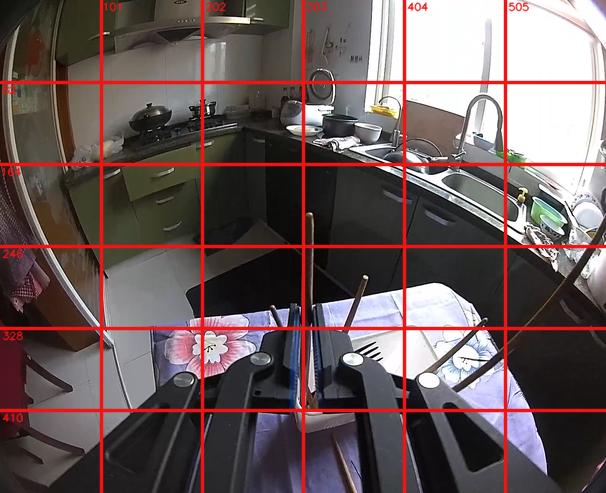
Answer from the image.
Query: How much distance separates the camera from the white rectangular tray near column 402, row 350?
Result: roughly 21.7 cm
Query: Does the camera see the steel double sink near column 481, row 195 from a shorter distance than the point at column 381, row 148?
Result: yes
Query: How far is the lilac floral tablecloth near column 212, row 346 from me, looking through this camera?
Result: roughly 36.7 cm
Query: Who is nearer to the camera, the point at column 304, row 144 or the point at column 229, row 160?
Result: the point at column 304, row 144
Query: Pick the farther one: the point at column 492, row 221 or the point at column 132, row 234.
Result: the point at column 132, row 234
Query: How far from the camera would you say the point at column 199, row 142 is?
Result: roughly 137.2 cm
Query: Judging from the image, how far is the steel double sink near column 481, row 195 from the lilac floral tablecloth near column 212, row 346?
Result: roughly 120.4 cm
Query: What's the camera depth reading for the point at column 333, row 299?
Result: roughly 133.1 cm
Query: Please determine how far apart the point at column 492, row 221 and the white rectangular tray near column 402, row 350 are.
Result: roughly 65.8 cm
